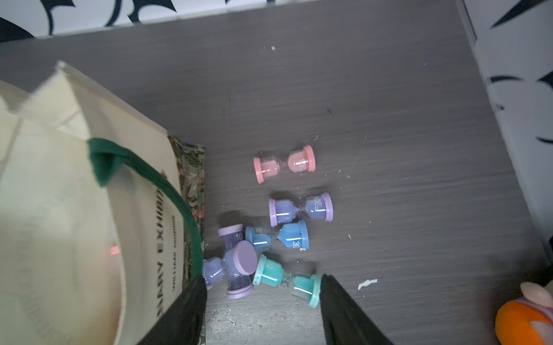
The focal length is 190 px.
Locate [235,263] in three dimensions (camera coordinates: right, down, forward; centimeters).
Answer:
(-4.8, 11.8, 27.0)

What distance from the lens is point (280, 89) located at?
0.397 m

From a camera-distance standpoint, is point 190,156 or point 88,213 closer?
point 88,213

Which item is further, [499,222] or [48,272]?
[499,222]

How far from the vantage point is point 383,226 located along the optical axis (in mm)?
329

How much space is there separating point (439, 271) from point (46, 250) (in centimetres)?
53.4

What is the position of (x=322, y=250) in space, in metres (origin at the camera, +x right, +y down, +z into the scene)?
(0.090, 0.122, 0.330)

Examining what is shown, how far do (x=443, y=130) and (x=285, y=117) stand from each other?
0.291 m

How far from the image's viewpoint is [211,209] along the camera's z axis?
0.359 m

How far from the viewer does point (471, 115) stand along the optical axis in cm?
35.6

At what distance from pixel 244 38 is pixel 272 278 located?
1.498 ft

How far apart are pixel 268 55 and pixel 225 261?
1.266 feet

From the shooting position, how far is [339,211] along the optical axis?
340 mm

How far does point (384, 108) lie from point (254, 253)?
0.343 meters

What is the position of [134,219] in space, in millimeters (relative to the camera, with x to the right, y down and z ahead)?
(-115, 37, 165)

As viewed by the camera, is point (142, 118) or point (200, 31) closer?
point (142, 118)

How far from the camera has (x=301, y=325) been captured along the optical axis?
31.2 cm

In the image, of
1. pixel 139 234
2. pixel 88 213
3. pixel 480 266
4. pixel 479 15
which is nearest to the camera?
pixel 139 234

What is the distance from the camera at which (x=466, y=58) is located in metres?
0.381

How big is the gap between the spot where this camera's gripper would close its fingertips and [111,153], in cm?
14.9

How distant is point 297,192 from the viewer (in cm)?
35.2

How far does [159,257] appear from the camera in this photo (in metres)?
0.190

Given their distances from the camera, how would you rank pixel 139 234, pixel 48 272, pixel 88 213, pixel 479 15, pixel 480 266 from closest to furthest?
pixel 139 234, pixel 48 272, pixel 88 213, pixel 480 266, pixel 479 15

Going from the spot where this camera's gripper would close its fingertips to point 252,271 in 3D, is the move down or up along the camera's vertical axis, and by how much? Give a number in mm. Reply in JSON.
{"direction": "down", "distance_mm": 83}

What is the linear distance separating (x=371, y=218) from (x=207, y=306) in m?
0.313

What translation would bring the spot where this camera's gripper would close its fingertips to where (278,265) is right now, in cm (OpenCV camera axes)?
(1.3, 8.8, 21.5)

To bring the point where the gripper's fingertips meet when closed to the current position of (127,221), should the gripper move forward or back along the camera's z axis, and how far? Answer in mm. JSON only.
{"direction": "forward", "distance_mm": 61}
